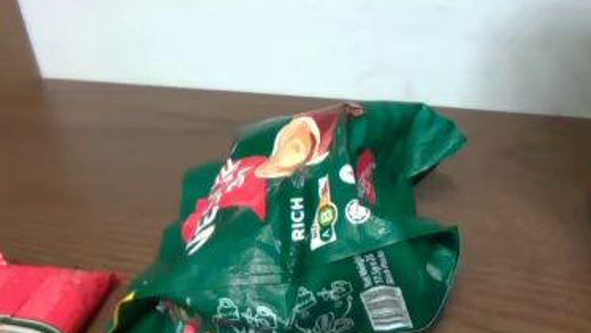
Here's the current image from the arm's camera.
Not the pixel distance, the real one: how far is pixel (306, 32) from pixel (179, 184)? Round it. 10 in
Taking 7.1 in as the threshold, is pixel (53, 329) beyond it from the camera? yep
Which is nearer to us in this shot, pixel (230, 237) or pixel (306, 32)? pixel (230, 237)
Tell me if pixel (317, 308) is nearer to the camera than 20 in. yep
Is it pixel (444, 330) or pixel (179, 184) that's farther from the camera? pixel (179, 184)
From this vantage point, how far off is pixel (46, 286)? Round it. 13 in
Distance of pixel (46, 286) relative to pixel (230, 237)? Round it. 5 in
